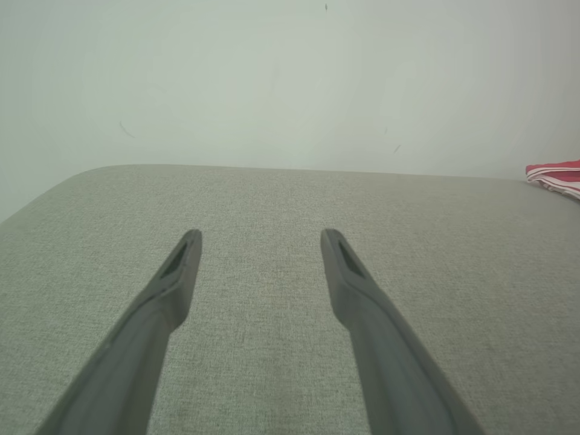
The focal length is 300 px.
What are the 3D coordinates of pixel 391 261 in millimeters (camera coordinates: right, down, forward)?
(95, 41, 279)

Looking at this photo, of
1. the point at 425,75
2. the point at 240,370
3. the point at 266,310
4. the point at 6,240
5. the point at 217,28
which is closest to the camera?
the point at 240,370

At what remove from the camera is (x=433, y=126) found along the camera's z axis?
2.113ft

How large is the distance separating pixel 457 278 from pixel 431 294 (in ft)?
0.121

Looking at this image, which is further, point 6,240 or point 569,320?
point 6,240

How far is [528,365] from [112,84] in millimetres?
728

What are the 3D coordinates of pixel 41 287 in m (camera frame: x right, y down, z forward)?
(-0.209, 0.059, 0.219)

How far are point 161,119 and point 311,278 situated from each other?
517mm

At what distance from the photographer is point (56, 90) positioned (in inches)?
21.56

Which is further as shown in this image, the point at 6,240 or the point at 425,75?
the point at 425,75

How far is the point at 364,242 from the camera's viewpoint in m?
0.299

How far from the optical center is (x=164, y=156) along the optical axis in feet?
2.066

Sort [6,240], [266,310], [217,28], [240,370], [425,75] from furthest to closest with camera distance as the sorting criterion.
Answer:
[425,75] → [217,28] → [6,240] → [266,310] → [240,370]

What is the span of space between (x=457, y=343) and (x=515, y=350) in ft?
0.138

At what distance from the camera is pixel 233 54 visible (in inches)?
21.79

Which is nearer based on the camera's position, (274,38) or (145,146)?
(274,38)

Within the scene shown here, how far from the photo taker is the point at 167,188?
38.5 centimetres

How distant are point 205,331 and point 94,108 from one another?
594 mm

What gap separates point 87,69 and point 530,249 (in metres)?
0.758

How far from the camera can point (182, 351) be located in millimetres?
189

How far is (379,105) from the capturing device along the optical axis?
61.7 cm

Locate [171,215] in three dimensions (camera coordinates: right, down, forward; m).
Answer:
(-0.134, -0.002, 0.321)

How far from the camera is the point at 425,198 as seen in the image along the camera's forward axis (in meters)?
0.403
